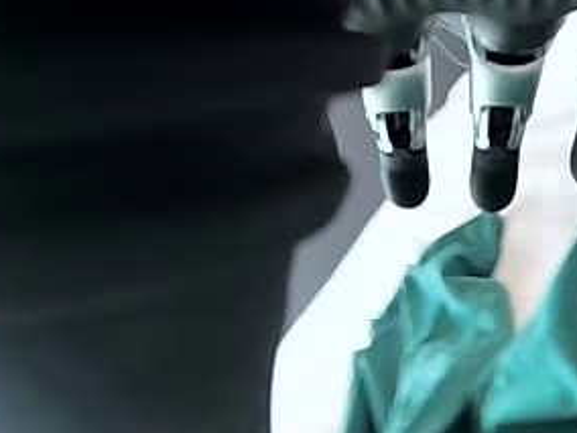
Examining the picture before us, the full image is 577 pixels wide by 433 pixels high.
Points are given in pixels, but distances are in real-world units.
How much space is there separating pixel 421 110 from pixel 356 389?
34.2cm

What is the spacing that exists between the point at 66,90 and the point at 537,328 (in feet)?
0.737

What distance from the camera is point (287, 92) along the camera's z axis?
0.063 metres

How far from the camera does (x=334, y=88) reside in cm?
6.7

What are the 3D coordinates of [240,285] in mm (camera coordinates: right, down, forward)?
(-5, 8, 68)

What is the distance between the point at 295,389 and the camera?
27.18 inches

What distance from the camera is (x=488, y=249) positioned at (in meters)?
0.480

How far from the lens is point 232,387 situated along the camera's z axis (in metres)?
0.073

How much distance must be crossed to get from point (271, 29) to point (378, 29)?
0.044m

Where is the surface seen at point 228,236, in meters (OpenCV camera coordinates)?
(-0.006, 0.002, 0.065)

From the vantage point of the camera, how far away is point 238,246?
0.216 feet

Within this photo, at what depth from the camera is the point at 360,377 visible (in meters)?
0.473

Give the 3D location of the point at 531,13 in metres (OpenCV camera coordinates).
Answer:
(0.036, -0.030, 0.089)

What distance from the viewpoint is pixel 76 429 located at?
6.7 centimetres

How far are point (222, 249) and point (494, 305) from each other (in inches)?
14.73

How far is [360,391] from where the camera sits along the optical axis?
45.9 centimetres

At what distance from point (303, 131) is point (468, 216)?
0.526m
